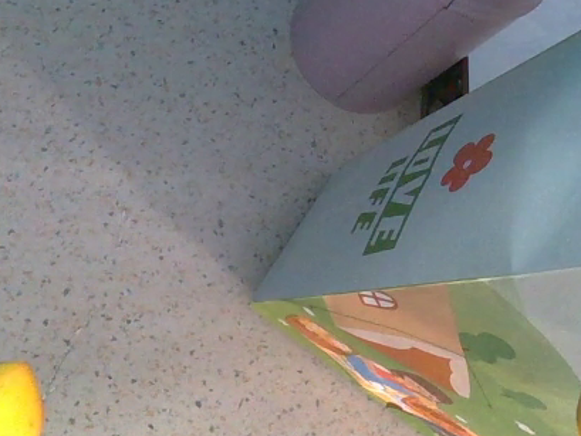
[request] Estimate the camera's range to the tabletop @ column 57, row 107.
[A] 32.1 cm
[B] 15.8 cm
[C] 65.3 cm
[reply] A
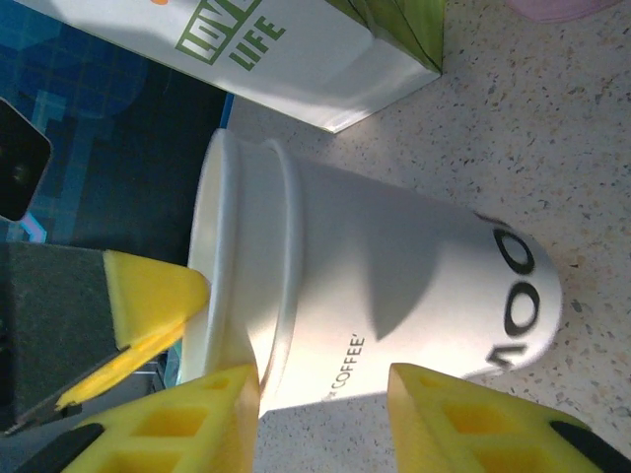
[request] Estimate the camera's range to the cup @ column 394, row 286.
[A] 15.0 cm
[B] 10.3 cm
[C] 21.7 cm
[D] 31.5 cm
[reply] B
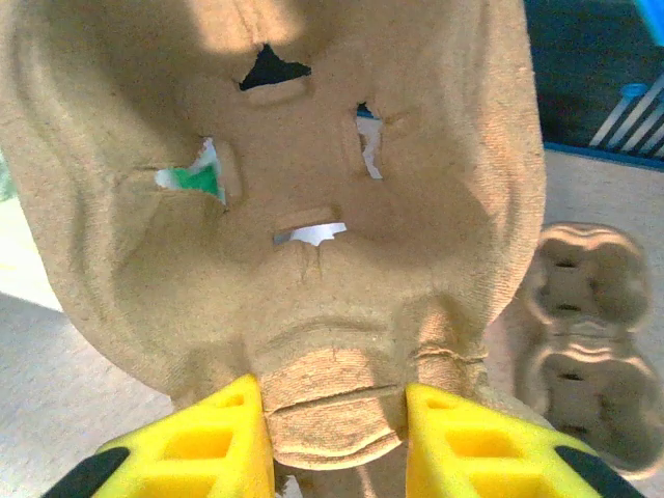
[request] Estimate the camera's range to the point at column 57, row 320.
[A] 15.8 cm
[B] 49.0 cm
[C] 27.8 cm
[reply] B
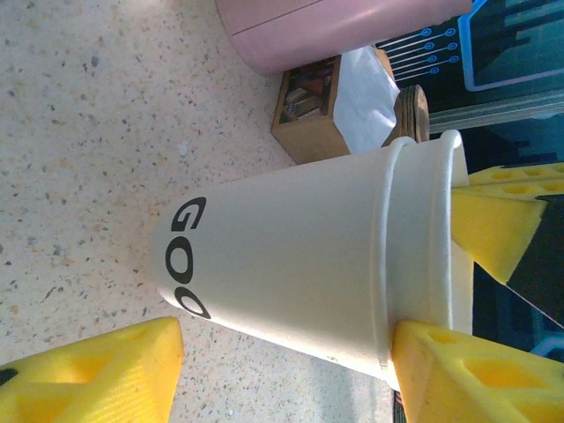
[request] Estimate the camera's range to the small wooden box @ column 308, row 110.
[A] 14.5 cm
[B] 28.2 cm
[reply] B
